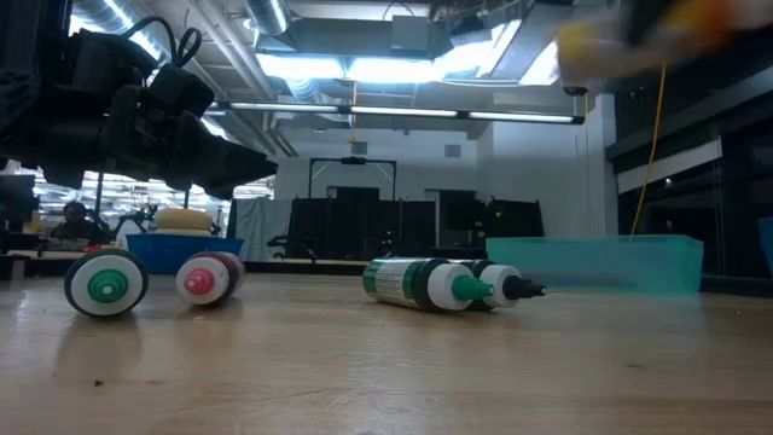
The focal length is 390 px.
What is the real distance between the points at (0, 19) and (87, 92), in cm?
14.7
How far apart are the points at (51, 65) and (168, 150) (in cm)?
18.7
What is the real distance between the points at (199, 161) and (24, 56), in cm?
20.6
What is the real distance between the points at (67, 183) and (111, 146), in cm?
15.2
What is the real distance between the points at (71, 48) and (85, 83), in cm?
5.4
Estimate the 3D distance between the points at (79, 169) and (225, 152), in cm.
17.2
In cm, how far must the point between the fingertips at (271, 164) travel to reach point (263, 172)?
1.6
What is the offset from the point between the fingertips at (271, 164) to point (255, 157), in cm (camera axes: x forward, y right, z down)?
-1.7, -1.0, -0.4
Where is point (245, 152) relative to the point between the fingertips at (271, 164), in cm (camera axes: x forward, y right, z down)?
-1.8, -1.8, -0.9
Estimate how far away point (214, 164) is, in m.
0.35
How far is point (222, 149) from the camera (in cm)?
35.8
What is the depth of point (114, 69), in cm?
38.0
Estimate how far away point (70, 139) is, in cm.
36.5
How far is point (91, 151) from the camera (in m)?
0.37
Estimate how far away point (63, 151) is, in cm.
37.0
